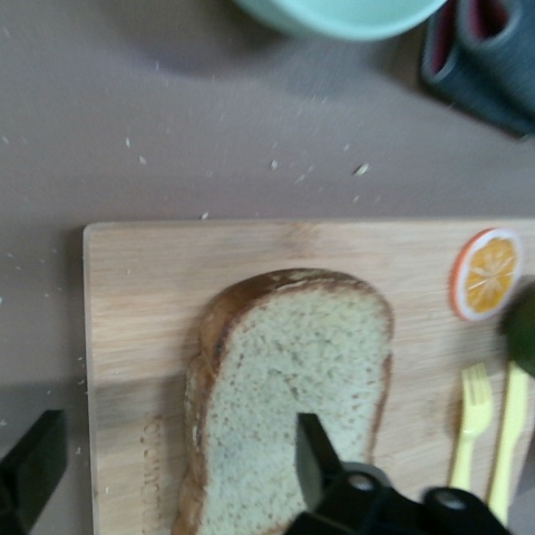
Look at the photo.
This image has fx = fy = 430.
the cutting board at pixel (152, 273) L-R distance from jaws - left 1.5 centimeters
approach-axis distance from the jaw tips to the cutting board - 2.5 centimeters
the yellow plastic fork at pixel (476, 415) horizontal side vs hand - right
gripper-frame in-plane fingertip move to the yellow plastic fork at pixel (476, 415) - right 18.1 centimeters / down 4.7 centimeters
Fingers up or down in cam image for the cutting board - up
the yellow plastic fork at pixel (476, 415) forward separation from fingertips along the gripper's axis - 10.5 centimeters
